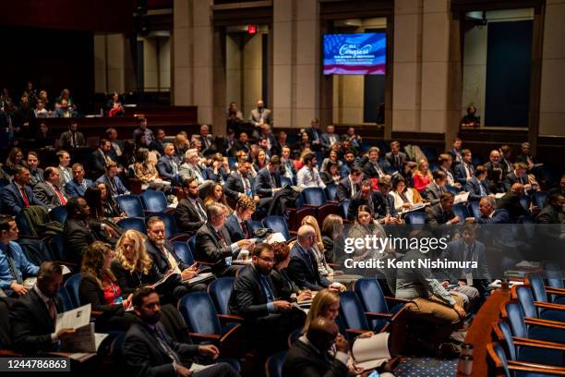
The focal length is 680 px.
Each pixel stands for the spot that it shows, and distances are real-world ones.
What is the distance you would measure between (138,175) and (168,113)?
6.38 meters

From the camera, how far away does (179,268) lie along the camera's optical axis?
6242 millimetres

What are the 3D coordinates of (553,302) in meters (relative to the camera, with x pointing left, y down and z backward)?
(-2.63, 1.11, -6.60)

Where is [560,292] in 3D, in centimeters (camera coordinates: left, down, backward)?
(-268, 100, -656)

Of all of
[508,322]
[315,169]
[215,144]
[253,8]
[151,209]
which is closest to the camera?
[508,322]

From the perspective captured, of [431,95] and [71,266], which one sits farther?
[431,95]

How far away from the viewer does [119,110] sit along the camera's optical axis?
1584 centimetres

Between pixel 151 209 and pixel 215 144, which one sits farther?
pixel 215 144

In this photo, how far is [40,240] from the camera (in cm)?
651

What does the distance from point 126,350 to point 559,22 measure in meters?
11.8

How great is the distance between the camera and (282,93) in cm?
1667

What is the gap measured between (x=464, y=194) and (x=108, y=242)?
615 centimetres

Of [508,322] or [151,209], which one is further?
[151,209]

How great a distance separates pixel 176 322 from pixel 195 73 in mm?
13769

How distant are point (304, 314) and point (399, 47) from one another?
35.0ft

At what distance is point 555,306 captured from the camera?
19.2 feet

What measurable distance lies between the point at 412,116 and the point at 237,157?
17.7 feet

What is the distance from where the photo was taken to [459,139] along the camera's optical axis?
13.4 meters

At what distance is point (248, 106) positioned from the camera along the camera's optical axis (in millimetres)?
22219

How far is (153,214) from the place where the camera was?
8.34m

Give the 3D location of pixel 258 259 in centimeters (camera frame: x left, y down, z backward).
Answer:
(19, 55, -532)

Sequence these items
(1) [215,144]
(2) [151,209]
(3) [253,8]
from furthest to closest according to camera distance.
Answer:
(3) [253,8]
(1) [215,144]
(2) [151,209]

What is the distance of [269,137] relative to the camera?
1488 cm
